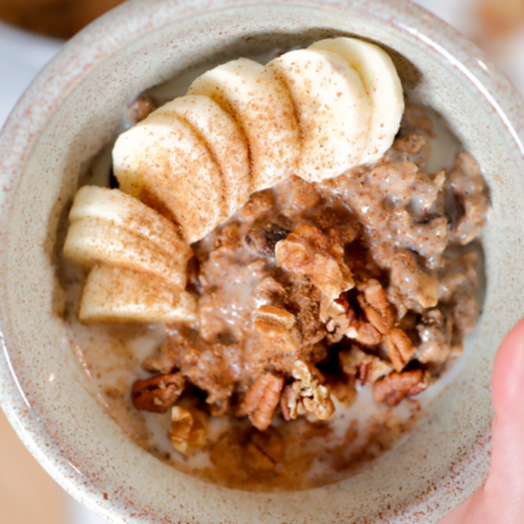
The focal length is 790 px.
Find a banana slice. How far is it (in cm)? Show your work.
Location: (257, 115)
Edges: (227, 63), (288, 174)
Apparent size = √((288 − 227)² + (174 − 63)²) = 127 px
Real size ≈ 3.0 cm
Distance from the camera = focal length × real size ÷ apparent size = 790 × 3.0 ÷ 127 = 18.7 cm
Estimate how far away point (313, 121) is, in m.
0.189
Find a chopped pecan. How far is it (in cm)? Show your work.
Location: (316, 261)
Edges: (288, 236), (349, 288)
Apparent size = √((349 − 288)² + (288 − 236)²) = 80 px
Real size ≈ 1.9 cm
Distance from the camera = focal length × real size ÷ apparent size = 790 × 1.9 ÷ 80 = 18.8 cm
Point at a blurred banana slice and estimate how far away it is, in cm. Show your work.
Location: (326, 110)
Edges: (309, 49), (342, 172)
Apparent size = √((342 − 309)² + (172 − 49)²) = 127 px
Real size ≈ 3.0 cm
Distance from the camera = focal length × real size ÷ apparent size = 790 × 3.0 ÷ 127 = 18.7 cm
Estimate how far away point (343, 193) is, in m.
0.198
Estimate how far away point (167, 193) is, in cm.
19.3
